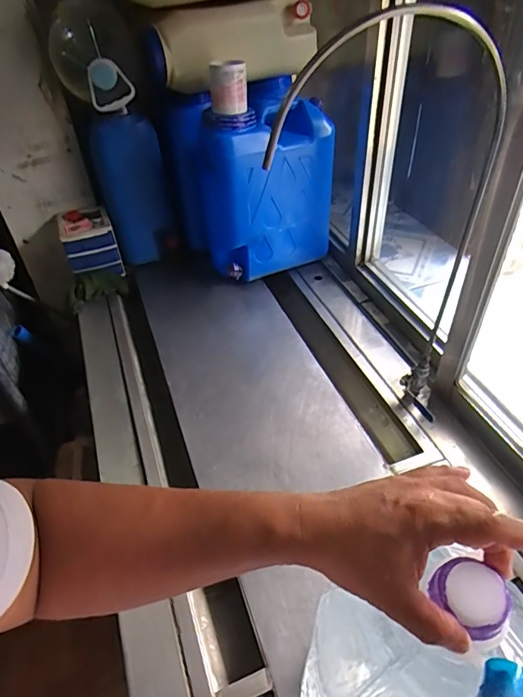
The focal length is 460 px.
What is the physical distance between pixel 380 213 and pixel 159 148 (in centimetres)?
58.8

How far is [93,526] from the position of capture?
12.48 inches

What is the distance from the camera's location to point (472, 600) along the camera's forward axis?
296 mm

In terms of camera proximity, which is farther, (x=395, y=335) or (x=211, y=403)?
(x=395, y=335)

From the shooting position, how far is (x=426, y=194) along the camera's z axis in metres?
1.491

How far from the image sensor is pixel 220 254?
3.964 feet

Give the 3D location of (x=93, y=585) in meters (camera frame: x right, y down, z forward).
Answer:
(-0.117, 0.164, 0.323)

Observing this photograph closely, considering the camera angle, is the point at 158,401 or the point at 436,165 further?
the point at 436,165

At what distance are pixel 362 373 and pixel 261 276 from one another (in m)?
0.407

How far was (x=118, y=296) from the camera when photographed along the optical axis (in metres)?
1.277

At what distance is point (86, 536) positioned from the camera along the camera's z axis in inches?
12.42

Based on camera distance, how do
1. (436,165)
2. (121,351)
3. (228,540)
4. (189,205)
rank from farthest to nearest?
1. (436,165)
2. (189,205)
3. (121,351)
4. (228,540)

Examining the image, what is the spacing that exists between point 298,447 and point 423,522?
59.2 cm

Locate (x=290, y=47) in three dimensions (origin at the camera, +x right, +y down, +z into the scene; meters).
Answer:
(0.072, -0.742, 1.145)

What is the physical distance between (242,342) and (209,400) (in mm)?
191

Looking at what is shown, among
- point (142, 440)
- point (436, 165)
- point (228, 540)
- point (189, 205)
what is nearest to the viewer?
point (228, 540)

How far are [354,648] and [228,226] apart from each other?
0.940m

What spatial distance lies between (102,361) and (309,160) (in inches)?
26.62

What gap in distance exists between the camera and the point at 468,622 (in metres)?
0.289

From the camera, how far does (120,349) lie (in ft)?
3.518

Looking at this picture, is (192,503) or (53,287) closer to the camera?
(192,503)

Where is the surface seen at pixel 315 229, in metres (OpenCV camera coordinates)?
(0.144, -0.315, 1.236)

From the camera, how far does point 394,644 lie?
22.13 inches
